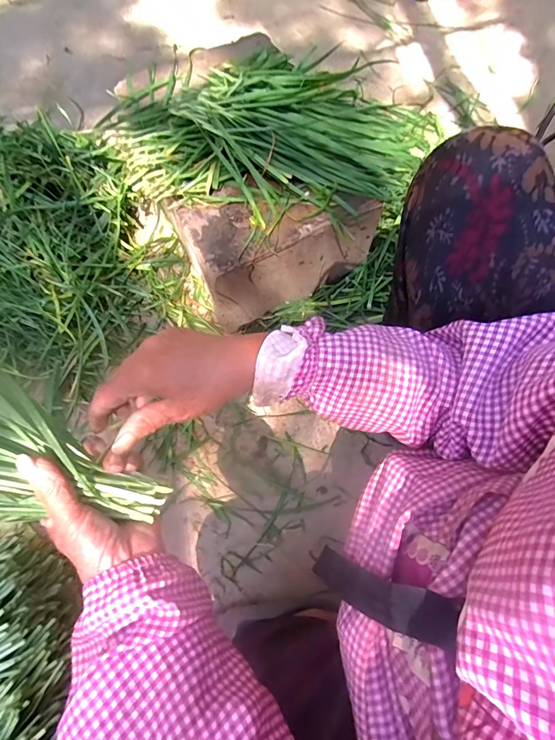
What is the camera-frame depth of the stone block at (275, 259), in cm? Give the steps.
Opposite edges: (167, 215), (381, 210)
Real size parallel to the image plane ≈ 35.6 cm
Size in the image = √((381 − 167)² + (215 − 210)²) = 214 px
Focal length ≈ 390 px
Distance = focal length × real size ÷ size in the image = 390 × 35.6 ÷ 214 = 64.9 cm
